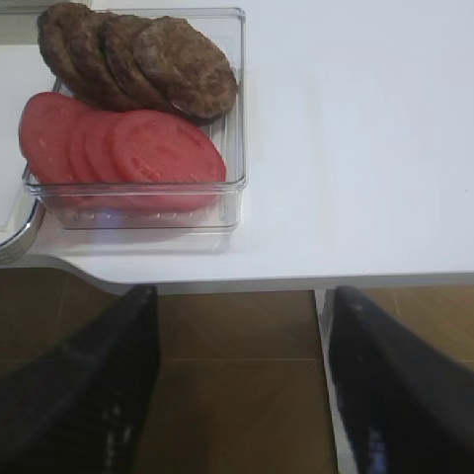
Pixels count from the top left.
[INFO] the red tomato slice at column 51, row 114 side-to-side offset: Left by 12.4 cm
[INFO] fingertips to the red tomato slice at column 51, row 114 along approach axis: 21.2 cm
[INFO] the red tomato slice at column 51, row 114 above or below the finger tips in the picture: Above
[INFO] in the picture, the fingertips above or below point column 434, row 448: Above
